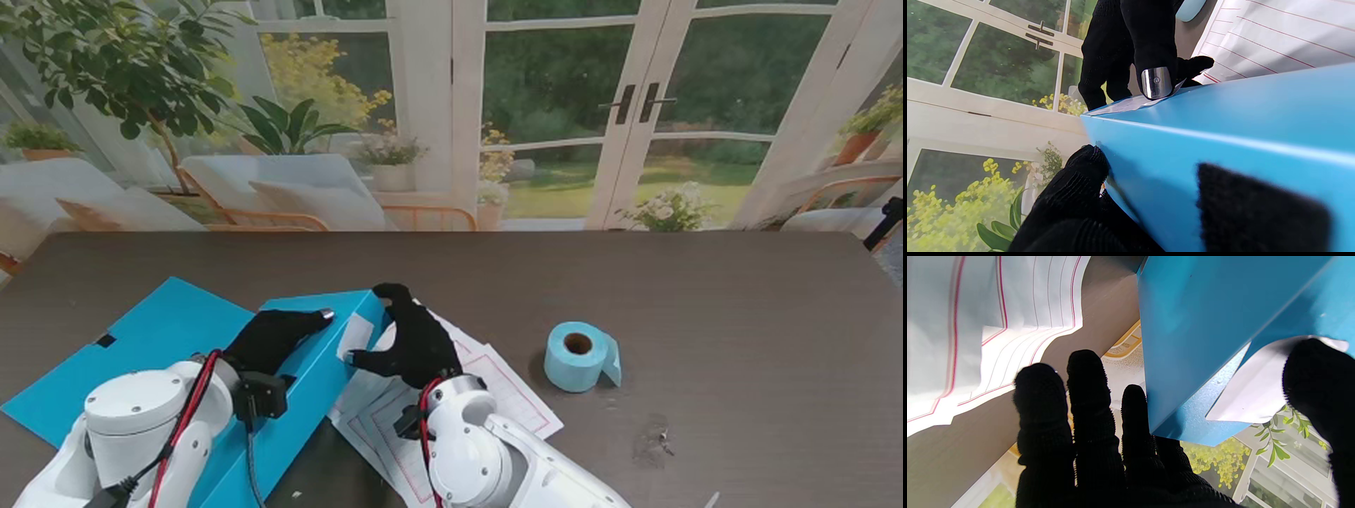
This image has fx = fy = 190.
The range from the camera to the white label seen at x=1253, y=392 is 10.1 cm.
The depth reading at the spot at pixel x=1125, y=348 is 53.3 cm.
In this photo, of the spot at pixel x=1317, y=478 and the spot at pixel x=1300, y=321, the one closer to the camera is the spot at pixel x=1300, y=321.
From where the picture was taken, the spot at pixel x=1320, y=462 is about 43.0 cm away.
